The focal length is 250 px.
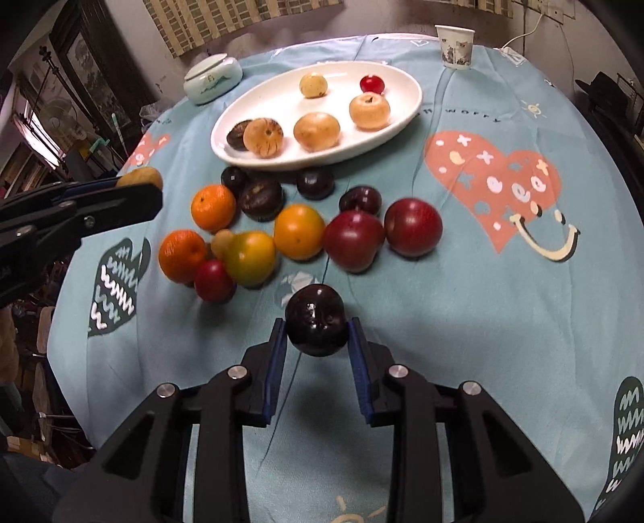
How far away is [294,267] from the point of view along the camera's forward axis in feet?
0.610

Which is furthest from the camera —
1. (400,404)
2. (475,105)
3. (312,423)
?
(475,105)

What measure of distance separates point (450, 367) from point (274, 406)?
0.112 metres

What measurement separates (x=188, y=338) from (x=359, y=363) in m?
0.155

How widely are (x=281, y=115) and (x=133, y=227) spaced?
25.5 centimetres

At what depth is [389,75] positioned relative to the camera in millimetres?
248

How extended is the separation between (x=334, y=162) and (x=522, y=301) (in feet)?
0.616

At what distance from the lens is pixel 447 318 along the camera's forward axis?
0.142 m

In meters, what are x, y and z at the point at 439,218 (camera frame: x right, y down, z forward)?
(0.077, -0.029, 0.144)

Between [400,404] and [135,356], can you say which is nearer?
[400,404]

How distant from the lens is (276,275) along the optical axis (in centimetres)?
18.6

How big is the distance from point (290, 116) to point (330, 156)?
0.145m

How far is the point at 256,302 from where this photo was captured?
18.0cm

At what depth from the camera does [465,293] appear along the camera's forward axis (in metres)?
0.145

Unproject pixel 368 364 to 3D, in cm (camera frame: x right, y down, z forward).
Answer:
(1.8, 3.6, 8.2)

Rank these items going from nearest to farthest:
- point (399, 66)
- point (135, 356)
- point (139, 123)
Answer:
point (135, 356), point (399, 66), point (139, 123)

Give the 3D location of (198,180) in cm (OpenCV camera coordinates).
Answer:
(-15.0, -10.3, 27.1)

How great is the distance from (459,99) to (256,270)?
1.058 feet

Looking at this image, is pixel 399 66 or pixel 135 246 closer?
pixel 135 246

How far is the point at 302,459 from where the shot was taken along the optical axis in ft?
0.393

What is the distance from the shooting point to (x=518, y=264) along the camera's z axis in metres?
0.140

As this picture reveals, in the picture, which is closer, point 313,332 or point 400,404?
point 400,404

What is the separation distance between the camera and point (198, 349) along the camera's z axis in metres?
0.172
